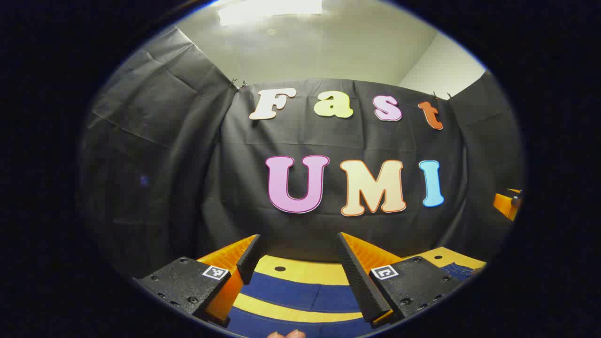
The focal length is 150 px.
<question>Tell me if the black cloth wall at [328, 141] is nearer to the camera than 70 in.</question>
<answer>yes</answer>
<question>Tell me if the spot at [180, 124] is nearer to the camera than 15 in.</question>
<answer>no</answer>
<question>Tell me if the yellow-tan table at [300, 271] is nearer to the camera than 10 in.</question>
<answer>no</answer>
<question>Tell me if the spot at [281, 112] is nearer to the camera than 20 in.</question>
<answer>no</answer>
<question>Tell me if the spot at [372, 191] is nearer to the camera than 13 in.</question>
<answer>no</answer>
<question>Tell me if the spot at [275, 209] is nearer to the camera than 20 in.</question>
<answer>no</answer>
